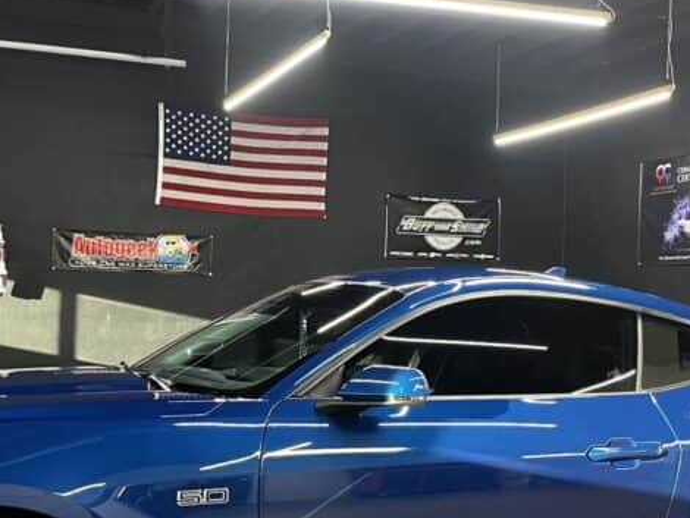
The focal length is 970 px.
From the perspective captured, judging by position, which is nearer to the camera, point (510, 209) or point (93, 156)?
point (93, 156)

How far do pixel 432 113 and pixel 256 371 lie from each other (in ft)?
26.9

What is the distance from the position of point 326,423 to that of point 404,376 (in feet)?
0.72

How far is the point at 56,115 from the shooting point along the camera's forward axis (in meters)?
8.81

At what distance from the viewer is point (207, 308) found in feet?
30.3

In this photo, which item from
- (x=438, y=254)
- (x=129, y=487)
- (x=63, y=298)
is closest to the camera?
(x=129, y=487)

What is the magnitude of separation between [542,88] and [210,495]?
371 inches

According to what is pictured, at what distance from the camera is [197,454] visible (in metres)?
2.20

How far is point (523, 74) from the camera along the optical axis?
425 inches

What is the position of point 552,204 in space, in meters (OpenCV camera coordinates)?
(2.29, -0.60, 10.94)

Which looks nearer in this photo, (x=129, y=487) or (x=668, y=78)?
(x=129, y=487)

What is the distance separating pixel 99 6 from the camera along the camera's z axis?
9.04 meters

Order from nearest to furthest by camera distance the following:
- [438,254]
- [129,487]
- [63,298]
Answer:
[129,487], [63,298], [438,254]

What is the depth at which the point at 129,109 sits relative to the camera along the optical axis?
9.12m

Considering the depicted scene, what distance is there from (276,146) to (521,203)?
9.52 feet

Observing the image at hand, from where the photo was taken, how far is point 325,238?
9.86m

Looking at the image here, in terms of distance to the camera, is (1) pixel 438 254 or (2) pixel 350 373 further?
(1) pixel 438 254

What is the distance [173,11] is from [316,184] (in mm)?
2175

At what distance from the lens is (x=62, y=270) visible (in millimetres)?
8702

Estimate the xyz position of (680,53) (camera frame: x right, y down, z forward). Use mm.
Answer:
(3159, -1938, 9426)

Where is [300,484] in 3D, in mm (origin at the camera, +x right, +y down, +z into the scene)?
(-107, 533, 2269)

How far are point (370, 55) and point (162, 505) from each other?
846cm

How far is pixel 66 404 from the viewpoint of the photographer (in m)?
2.27
